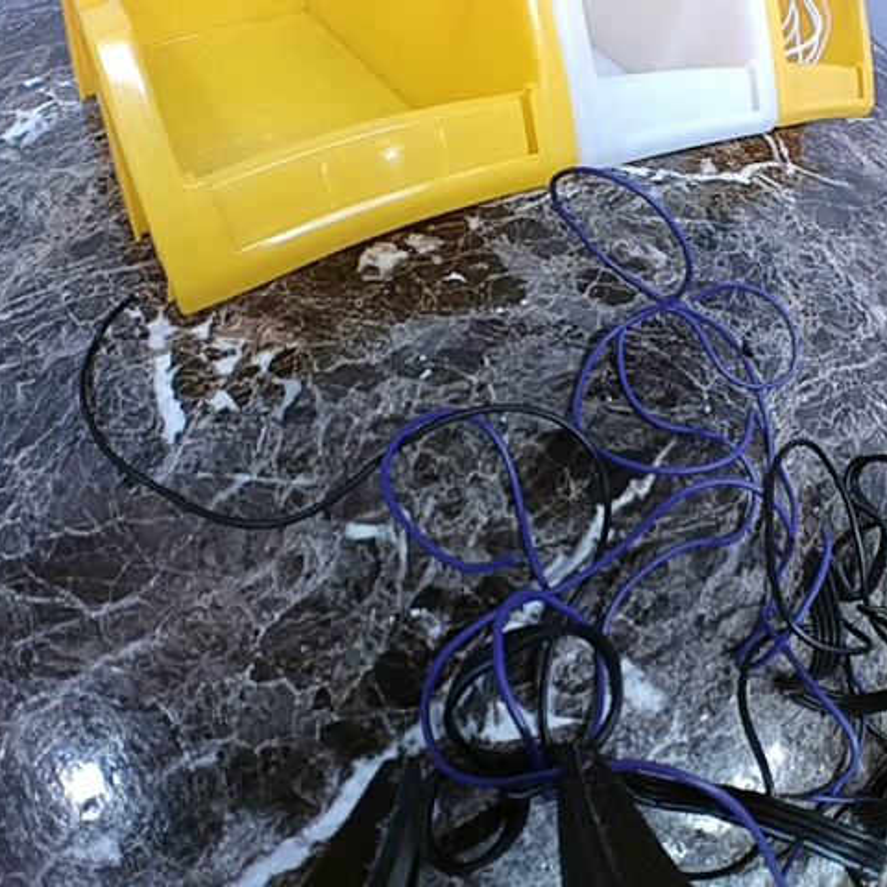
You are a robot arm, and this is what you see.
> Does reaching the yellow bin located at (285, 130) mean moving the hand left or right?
Left.
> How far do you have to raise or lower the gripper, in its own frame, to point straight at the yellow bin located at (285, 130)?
10.8 cm up.
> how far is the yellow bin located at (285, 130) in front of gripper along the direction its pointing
15.9 cm.
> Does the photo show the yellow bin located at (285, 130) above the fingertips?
Yes.
